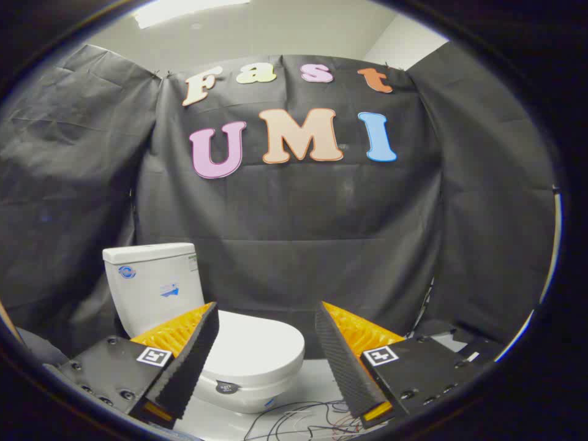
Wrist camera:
Camera-wise, the spot at (177, 256) or the spot at (314, 124), which is closer? Answer in a sentence.
Answer: Comparing the spot at (177, 256) and the spot at (314, 124), the smaller distance from the camera belongs to the spot at (177, 256).
What's the range from the camera to the spot at (419, 267)? Answer in a sentence.
Answer: The spot at (419, 267) lies at roughly 0.83 metres from the camera.
Can you tell if the spot at (357, 213) is closer to the camera than the spot at (140, 302)? Return a boolean.
Answer: False
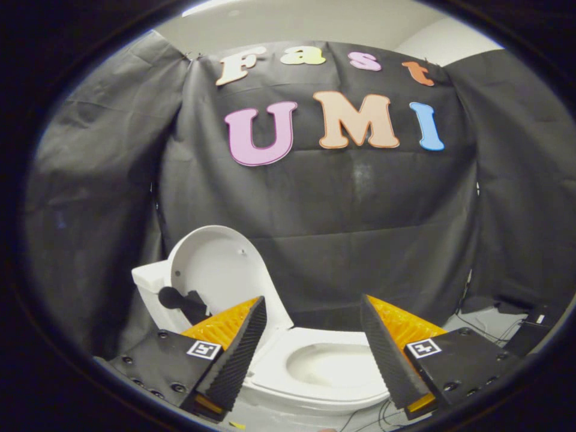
Camera-wise, the spot at (293, 366) or the spot at (378, 138), which is closer? Answer in a sentence.
Answer: Comparing the spot at (293, 366) and the spot at (378, 138), the smaller distance from the camera belongs to the spot at (293, 366).
What's the range from the camera to the spot at (386, 252)? Answer in a sentence.
Answer: The spot at (386, 252) lies at roughly 0.72 metres from the camera.
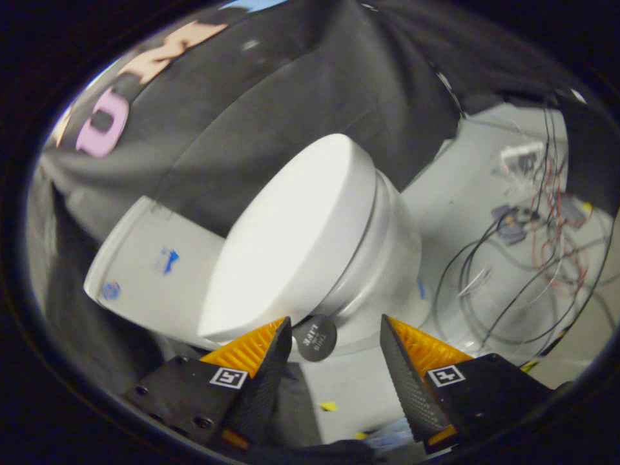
Camera-wise, the spot at (471, 284) or the spot at (509, 275), which is closer? Answer in a sentence.
Answer: Comparing the spot at (471, 284) and the spot at (509, 275), the smaller distance from the camera belongs to the spot at (509, 275).
What's the range from the camera to the spot at (455, 140)? Answer in a sentence.
Answer: The spot at (455, 140) lies at roughly 0.62 metres from the camera.
